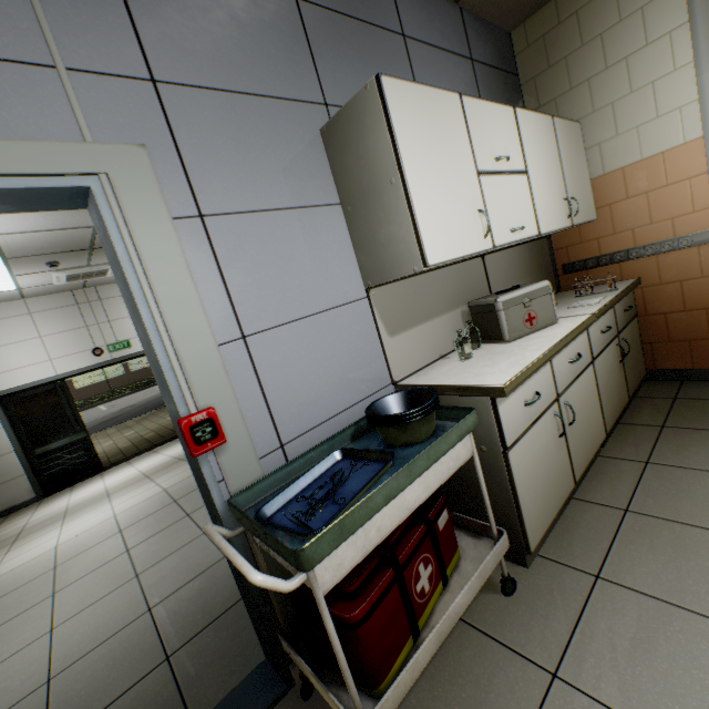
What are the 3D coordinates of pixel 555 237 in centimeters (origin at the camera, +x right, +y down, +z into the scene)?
(193, -112, 340)

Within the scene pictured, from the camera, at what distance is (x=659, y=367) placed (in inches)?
123

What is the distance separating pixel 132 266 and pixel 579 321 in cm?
229

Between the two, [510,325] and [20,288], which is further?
[20,288]

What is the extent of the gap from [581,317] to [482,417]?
1155mm

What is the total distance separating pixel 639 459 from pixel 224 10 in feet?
10.6

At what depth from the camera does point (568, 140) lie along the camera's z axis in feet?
8.93

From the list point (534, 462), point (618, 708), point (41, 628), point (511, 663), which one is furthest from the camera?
point (41, 628)

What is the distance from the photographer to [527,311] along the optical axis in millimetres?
2141

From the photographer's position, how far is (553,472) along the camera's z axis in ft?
6.07

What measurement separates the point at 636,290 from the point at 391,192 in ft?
9.01

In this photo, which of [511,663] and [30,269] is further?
[30,269]

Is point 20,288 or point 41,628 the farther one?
point 20,288

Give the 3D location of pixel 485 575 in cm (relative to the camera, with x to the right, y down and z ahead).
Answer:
(53, 89, 142)

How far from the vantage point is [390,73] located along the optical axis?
2.11m

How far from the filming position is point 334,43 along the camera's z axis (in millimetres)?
1843

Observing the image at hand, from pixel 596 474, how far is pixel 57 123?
10.0 ft

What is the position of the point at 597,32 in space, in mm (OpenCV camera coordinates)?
(1880, -2488, 2740)

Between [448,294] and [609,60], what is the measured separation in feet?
7.73

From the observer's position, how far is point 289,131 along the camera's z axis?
1641 millimetres

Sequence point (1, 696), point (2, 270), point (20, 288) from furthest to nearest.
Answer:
point (20, 288) > point (2, 270) > point (1, 696)

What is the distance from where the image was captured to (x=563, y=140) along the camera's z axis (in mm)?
2650

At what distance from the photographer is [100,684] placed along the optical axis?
1.78m
